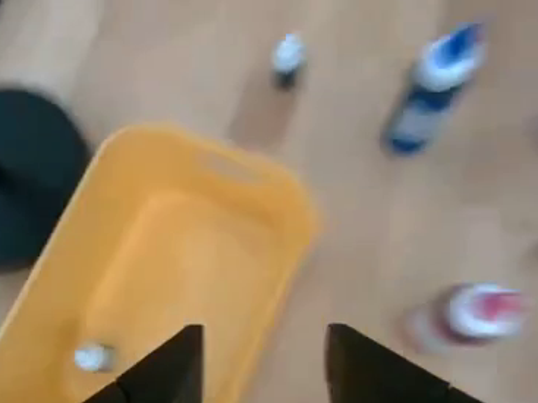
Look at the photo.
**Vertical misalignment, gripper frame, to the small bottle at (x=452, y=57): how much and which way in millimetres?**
up 77

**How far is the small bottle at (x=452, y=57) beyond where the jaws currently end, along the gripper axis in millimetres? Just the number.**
208

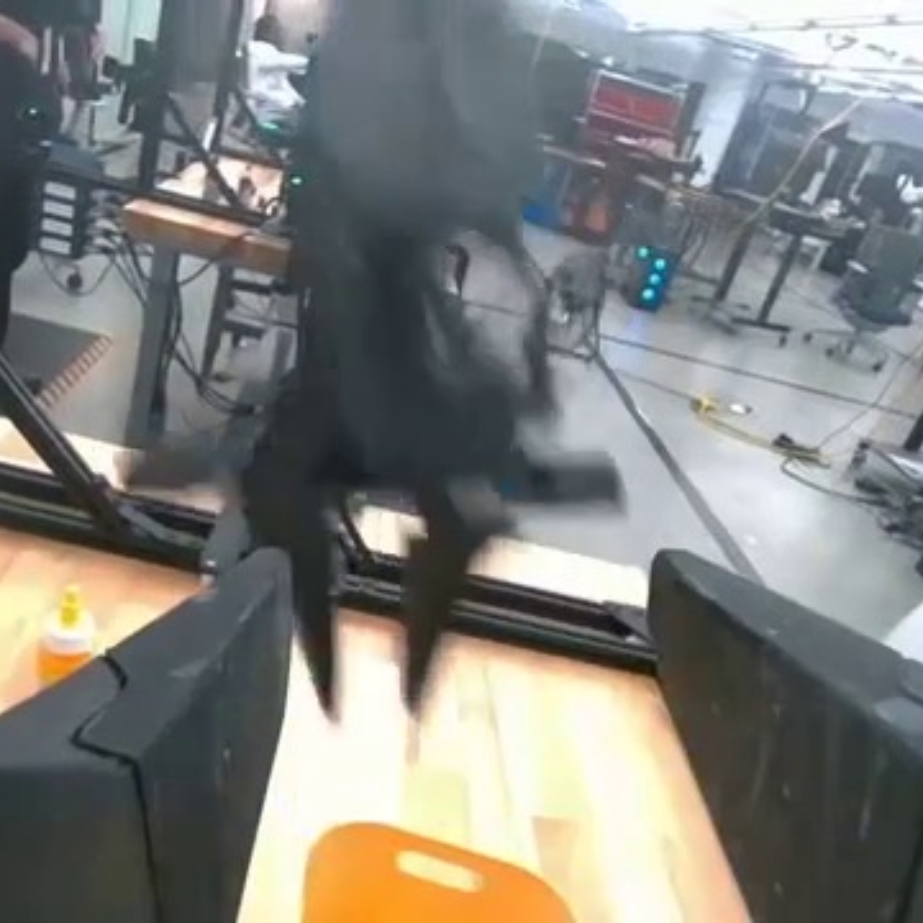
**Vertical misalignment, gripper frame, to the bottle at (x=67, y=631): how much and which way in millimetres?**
down 217

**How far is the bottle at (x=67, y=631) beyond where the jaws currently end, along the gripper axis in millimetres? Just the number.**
330

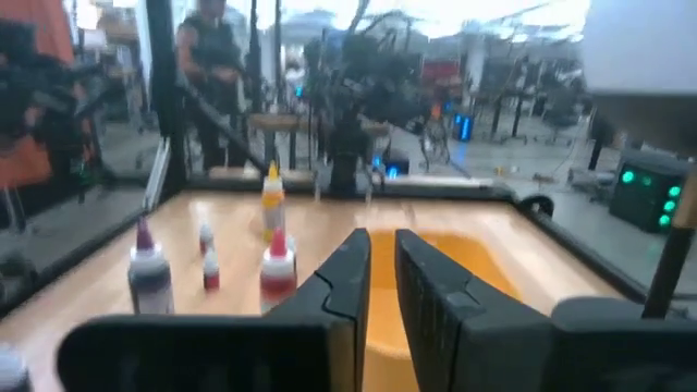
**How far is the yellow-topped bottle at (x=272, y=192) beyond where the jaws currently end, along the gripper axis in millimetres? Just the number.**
402

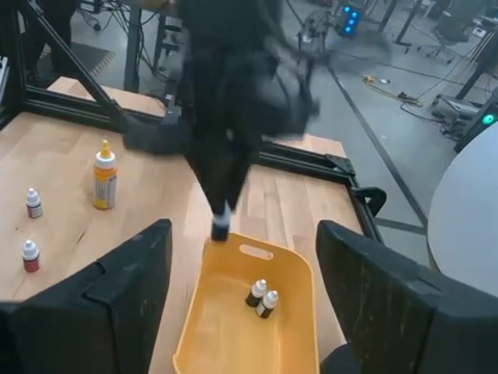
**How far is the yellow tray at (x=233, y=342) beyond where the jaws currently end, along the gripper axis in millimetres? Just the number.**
225

